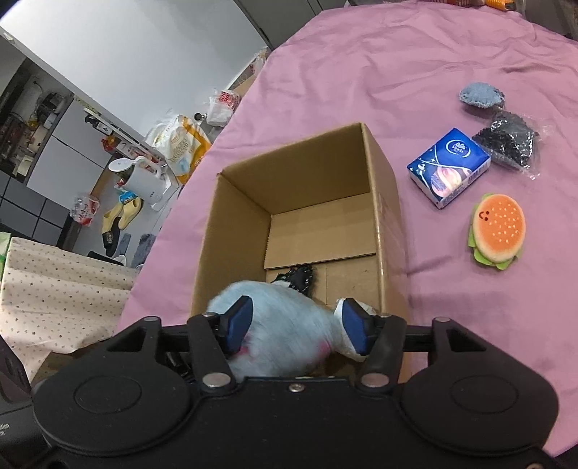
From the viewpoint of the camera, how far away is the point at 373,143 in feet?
0.63

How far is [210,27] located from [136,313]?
1414 millimetres

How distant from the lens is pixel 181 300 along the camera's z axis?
1.159ft

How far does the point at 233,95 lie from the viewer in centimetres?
120.6

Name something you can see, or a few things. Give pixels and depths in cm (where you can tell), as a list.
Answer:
- blue tissue pack (448, 167): 21.3 cm
- box floor (325, 231): 27.8 cm
- clear bag (509, 143)
- toy (278, 324)
- burger-shaped plush (497, 231): 16.8 cm

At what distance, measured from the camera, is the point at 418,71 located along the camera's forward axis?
298 millimetres

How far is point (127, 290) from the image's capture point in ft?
2.19

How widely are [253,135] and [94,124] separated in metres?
1.37

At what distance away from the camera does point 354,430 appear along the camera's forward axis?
4.1 centimetres

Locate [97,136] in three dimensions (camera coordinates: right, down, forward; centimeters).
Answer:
(-170.2, -86.1, 171.3)

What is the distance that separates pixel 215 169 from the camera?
0.41 m

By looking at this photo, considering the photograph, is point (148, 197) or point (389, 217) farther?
point (148, 197)

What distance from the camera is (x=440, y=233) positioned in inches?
8.62

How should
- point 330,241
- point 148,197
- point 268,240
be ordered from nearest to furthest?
1. point 330,241
2. point 268,240
3. point 148,197

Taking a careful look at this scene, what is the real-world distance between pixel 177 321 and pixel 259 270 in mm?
161

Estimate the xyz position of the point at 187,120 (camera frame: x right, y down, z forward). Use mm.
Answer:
(-494, -529, 1070)

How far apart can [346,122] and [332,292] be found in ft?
0.69

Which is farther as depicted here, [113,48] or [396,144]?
[113,48]
